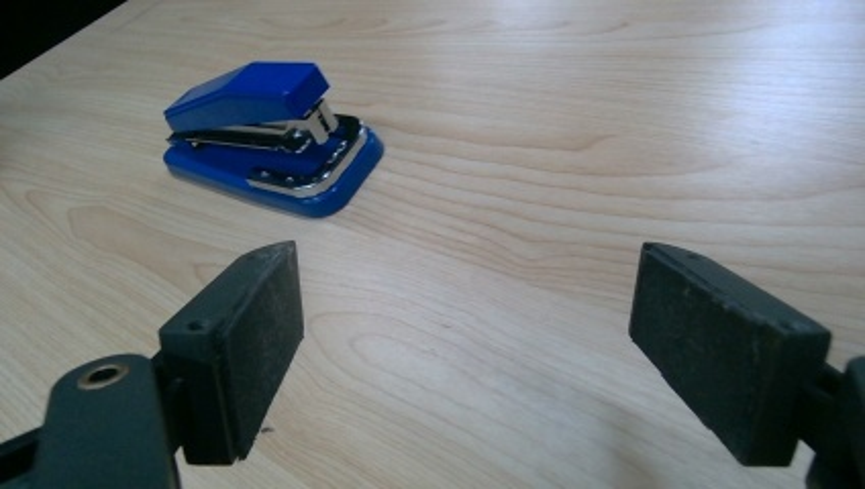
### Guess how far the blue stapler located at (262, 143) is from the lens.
The depth is 8.5 inches.

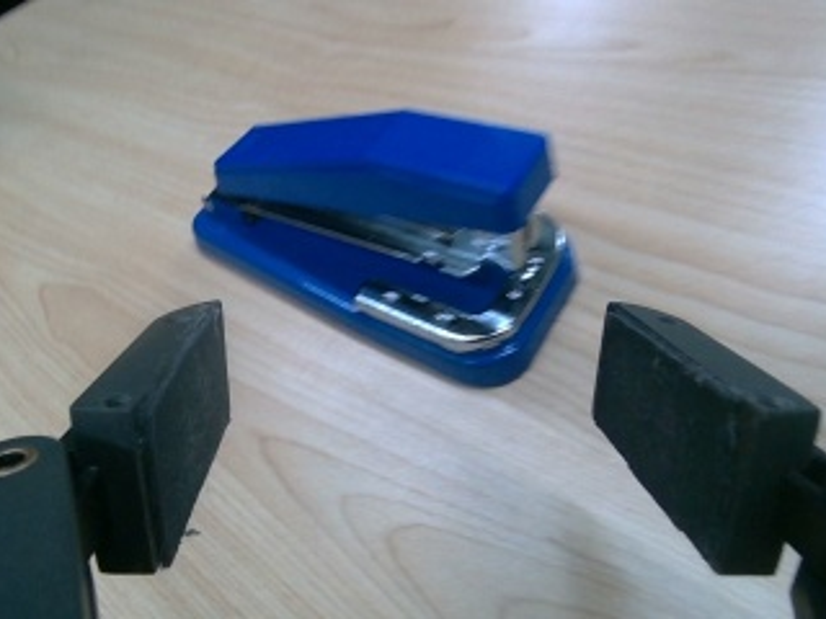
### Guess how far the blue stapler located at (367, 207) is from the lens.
The depth is 6.0 inches.

